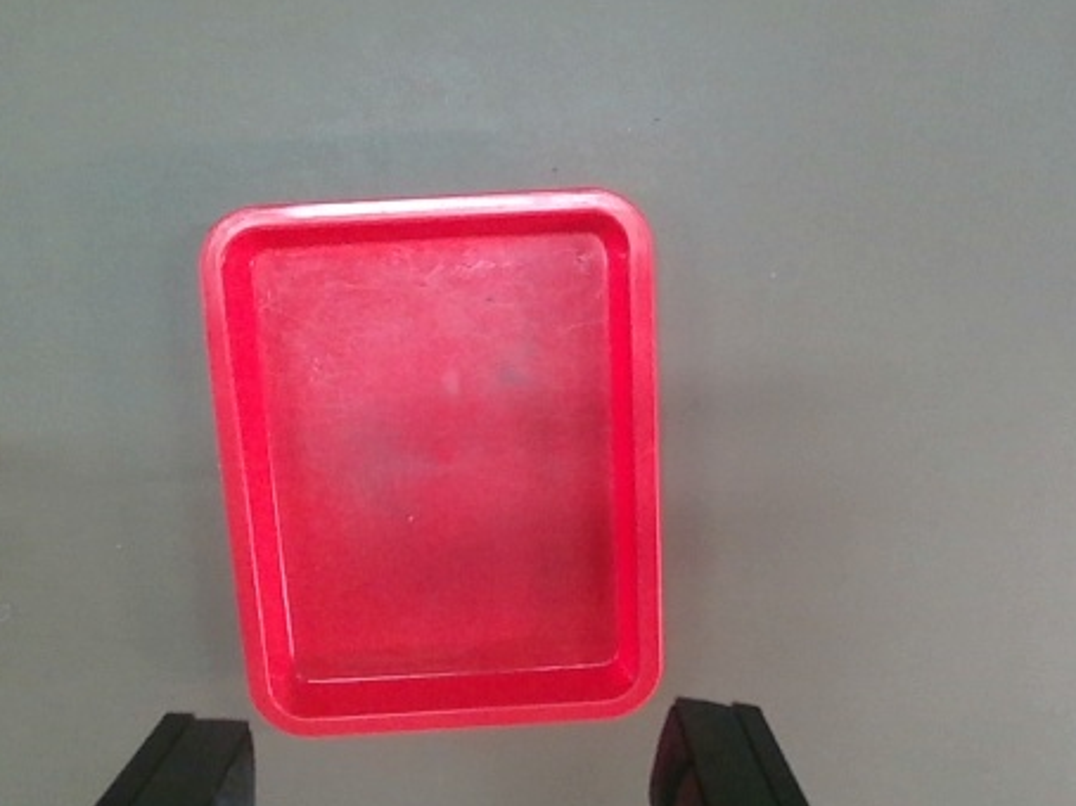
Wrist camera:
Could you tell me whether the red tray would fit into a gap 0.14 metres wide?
no
